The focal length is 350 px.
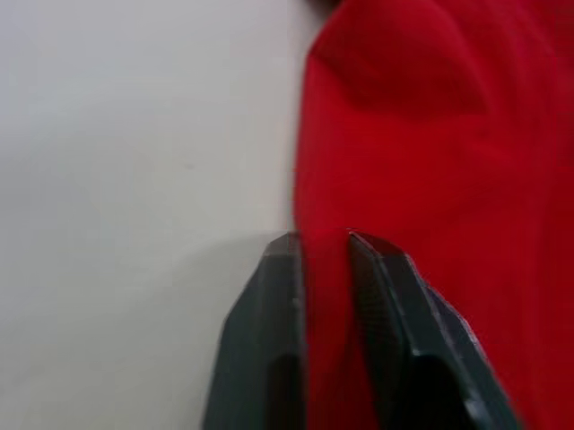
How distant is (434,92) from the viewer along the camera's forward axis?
0.413ft

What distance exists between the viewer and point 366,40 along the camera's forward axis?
12.3 centimetres

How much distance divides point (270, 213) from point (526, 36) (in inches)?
5.23

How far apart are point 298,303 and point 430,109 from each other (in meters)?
0.097

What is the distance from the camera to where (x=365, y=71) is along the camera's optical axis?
0.409 feet

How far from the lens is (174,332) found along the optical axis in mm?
96

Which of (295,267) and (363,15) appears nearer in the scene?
(295,267)

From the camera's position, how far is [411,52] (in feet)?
0.403

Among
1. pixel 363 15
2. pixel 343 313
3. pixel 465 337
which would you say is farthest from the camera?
pixel 363 15

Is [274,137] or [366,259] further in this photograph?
[274,137]

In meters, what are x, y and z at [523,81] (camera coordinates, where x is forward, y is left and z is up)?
(0.138, -0.094, 0.052)

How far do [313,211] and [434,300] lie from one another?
4.7cm

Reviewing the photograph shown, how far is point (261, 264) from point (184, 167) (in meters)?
0.059

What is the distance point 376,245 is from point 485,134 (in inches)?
3.12

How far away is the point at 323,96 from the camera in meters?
0.124

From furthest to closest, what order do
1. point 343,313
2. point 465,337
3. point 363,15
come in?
point 363,15
point 343,313
point 465,337

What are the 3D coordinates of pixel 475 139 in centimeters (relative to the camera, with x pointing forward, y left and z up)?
(12.7, -6.9, 2.7)

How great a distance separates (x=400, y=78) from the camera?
0.407 feet

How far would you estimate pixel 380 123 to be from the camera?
0.412 feet

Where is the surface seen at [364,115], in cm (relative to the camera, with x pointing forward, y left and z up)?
(12.5, -2.8, 3.5)

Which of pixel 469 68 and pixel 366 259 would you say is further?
pixel 469 68

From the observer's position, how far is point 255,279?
0.071 m

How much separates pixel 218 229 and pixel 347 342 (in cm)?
5.0
